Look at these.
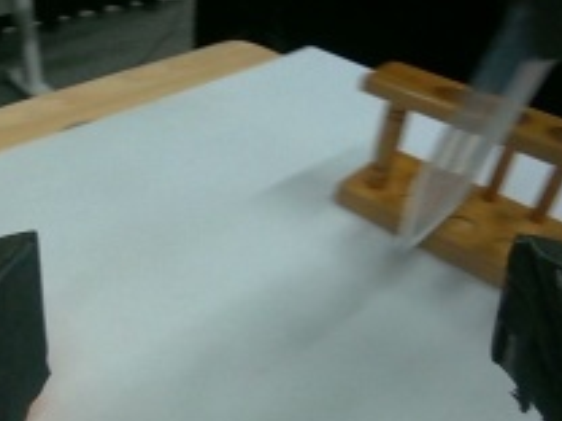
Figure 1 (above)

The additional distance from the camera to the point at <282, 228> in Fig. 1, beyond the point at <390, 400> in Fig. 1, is 9.3 centimetres.
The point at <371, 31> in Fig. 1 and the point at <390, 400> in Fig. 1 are 106.6 centimetres apart.
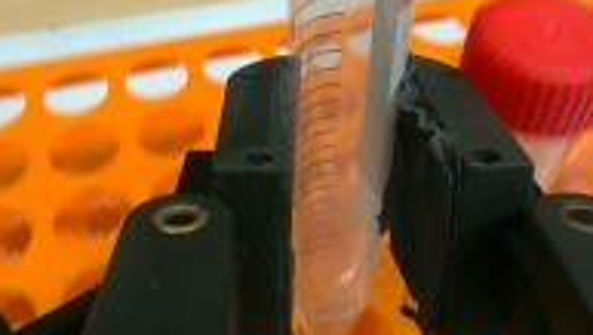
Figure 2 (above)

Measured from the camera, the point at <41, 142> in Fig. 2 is 17.1 centimetres away.
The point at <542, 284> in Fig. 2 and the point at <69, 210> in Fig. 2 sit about 12.0 centimetres from each other.
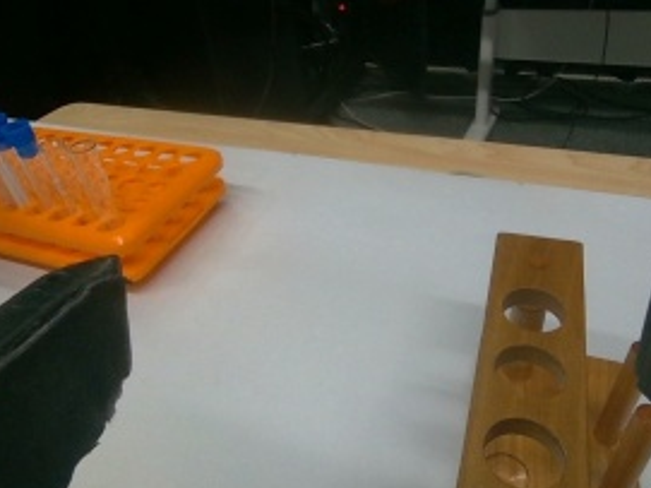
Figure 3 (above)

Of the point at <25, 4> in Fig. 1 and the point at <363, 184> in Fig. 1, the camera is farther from the point at <25, 4> in Fig. 1.
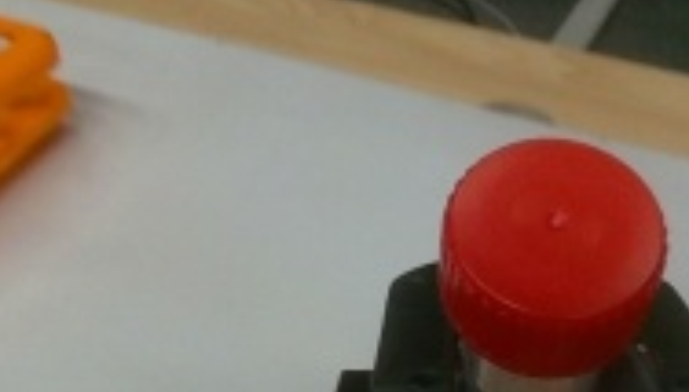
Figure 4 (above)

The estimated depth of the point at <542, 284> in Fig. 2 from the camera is 6.9 centimetres.
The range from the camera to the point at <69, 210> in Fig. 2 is 16.0 centimetres.
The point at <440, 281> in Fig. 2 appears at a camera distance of 8.0 centimetres.
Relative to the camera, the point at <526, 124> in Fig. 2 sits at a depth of 8.8 centimetres.
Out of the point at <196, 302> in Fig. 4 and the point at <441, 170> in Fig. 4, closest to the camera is the point at <196, 302> in Fig. 4.
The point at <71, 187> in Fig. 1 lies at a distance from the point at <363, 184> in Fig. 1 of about 18.2 centimetres.
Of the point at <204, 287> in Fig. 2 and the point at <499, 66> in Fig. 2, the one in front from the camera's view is the point at <204, 287> in Fig. 2.
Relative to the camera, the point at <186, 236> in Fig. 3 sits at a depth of 40.0 centimetres.
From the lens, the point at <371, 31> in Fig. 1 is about 122.1 centimetres away.
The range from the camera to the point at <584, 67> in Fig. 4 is 42.8 centimetres.
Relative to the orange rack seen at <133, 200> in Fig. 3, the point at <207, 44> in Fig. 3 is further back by 121.2 centimetres.
